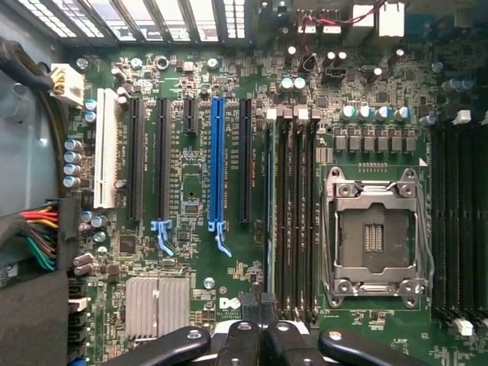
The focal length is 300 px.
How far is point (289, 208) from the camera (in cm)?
22.5
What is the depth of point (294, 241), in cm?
22.2
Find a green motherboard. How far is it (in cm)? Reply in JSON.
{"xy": [183, 191], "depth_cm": 22.8}
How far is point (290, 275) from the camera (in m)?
0.221
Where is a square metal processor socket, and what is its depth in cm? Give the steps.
Pixel: (374, 237)
Edge pixels: (377, 181), (377, 296)
Apparent span = 296 - 181 = 115 px
Real span ≈ 8.5 cm
Depth = focal length × real span / apparent span = 300 × 8.5 / 115 = 22.2 cm
